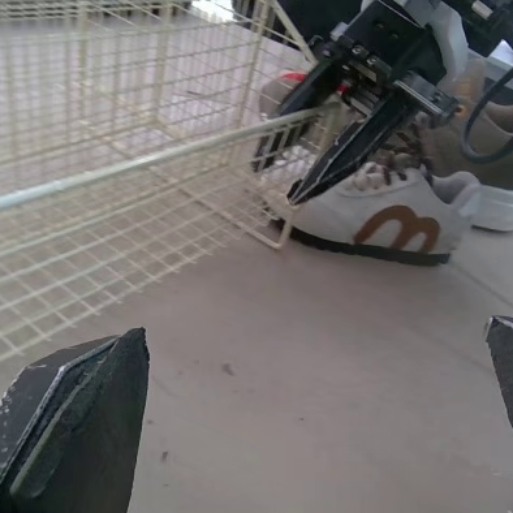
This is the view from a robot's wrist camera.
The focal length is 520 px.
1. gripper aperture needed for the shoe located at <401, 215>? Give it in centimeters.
6.7 centimeters
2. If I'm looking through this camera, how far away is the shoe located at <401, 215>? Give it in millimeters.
362 millimeters
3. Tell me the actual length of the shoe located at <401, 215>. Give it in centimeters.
12.7 centimeters
